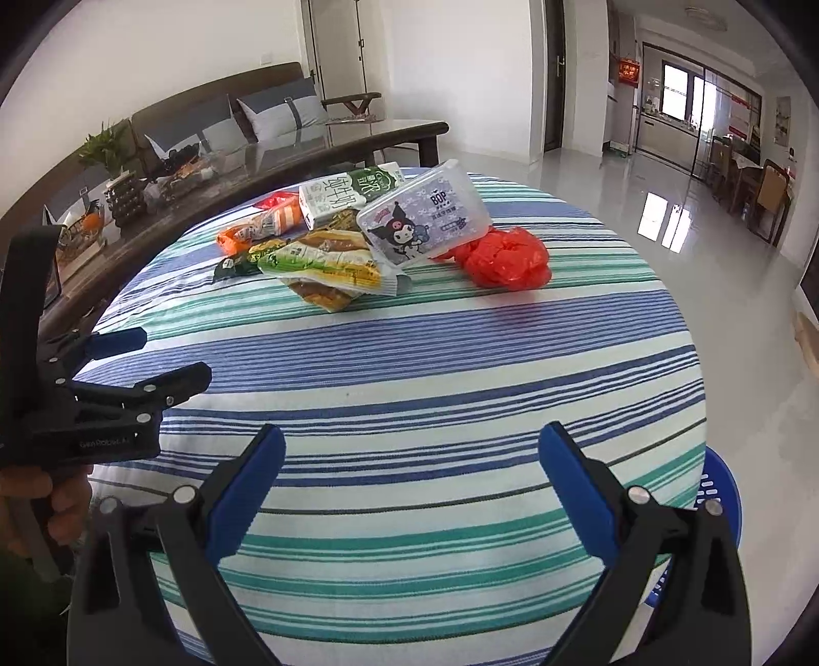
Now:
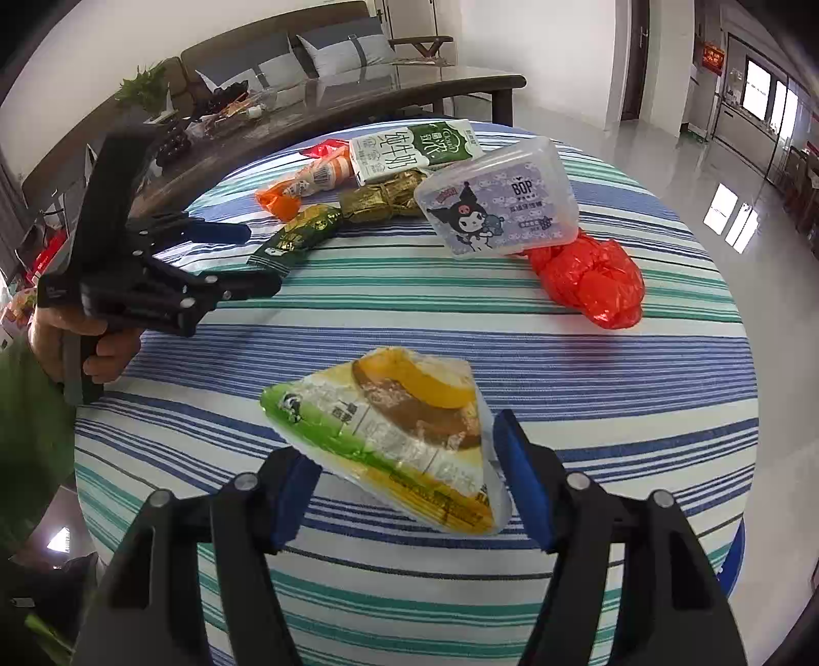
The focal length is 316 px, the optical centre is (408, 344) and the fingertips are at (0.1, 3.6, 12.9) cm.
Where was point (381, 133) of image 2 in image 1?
[324, 179]
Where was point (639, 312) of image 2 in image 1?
[548, 272]
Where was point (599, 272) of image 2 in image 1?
[509, 249]
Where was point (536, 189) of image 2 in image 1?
[449, 197]
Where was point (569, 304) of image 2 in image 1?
[491, 282]
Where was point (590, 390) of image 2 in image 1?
[523, 342]
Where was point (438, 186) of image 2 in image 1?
[374, 209]
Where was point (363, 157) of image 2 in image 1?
[311, 199]
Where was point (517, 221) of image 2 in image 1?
[439, 226]
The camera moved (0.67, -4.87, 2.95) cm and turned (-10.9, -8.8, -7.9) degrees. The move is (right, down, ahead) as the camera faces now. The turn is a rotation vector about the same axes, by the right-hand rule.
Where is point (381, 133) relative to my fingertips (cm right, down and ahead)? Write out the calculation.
Match in image 1: (324, 179)
Lens distortion: too large to triangulate
Depth ≈ 23.2 cm
Right of the camera ≈ -2.4 cm
Down from the camera ≈ -18.5 cm
Offset = (right, down, depth) - fingertips = (-2.4, -18.5, 23.2) - (0.1, 3.6, 12.9) = (-2.5, -22.1, 10.3) cm
If I closed now, would that point be between the fingertips? no
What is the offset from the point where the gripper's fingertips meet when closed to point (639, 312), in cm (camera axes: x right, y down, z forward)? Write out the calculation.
Match in image 1: (548, 272)
Lens distortion: large, but it mostly cancels out here
Corrected for the turn = (548, 272) rotated by (10.9, 8.8, 7.9) degrees = (637, 222)
Parallax in y = 222 - 312 = -90 px
Pixels from centre = 222 - 344 = -122 px
Depth = (focal length * move down - pixels from centre * move ahead) / parallax = (316 * (-4.87) - (-122) * 2.95) / (-90) = (-1538.92 - (-359.9)) / (-90) = -1179.02 / (-90) = 13.1 cm
Right of the camera ≈ 11.9 cm
Down from the camera ≈ -1.7 cm
Offset = (right, down, depth) - fingertips = (11.9, -1.7, 13.1) - (0.1, 3.6, 12.9) = (11.8, -5.3, 0.2) cm
If I closed now, would that point be between the fingertips? no
